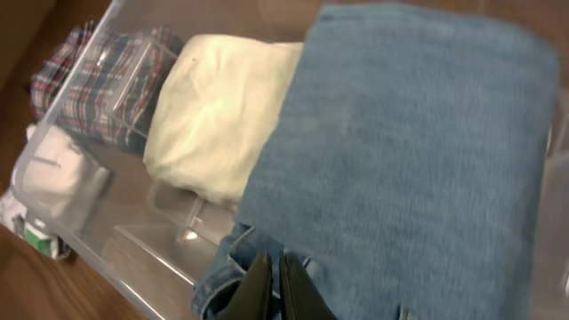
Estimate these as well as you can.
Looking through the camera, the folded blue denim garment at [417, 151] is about 6.7 in away.
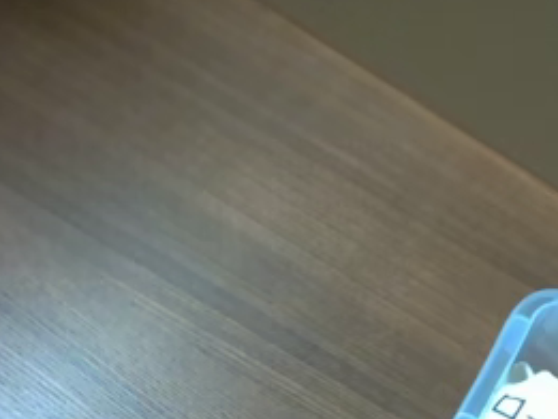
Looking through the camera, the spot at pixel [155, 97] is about 21.3 in away.
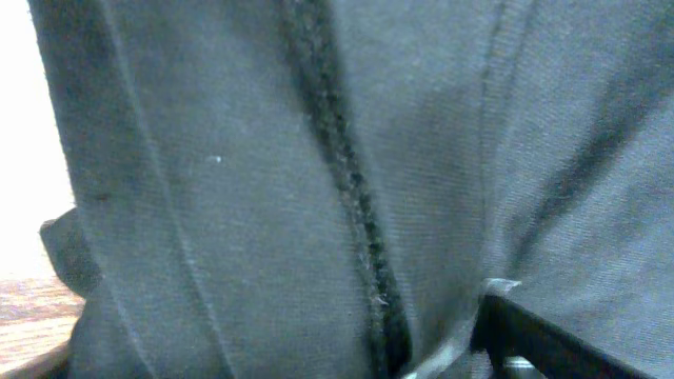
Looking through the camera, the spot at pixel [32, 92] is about 3.1 in away.
